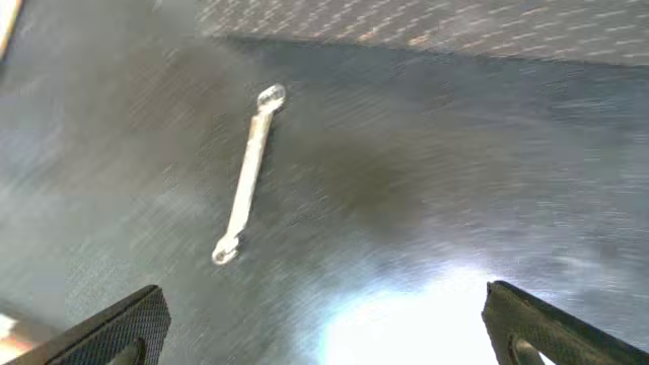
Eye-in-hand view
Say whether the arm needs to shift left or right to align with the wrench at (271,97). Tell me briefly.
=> To center on the wrench at (271,97), the arm must translate left.
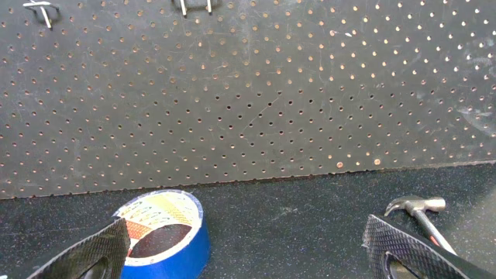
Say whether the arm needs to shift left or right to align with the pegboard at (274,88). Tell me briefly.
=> To center on the pegboard at (274,88), the arm must translate right.
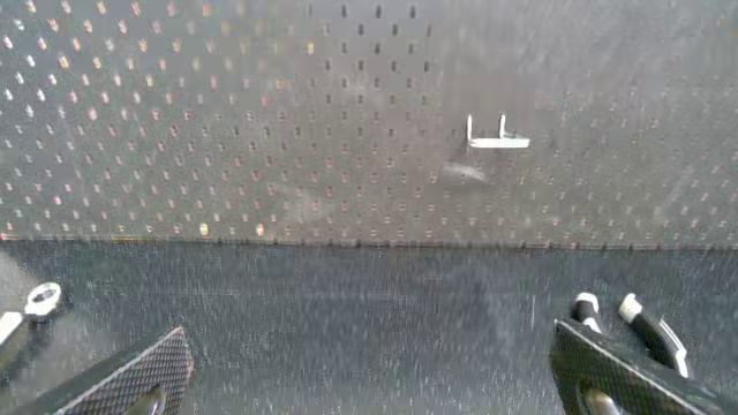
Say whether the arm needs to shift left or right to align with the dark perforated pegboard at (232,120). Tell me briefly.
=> To center on the dark perforated pegboard at (232,120), the arm must translate left.
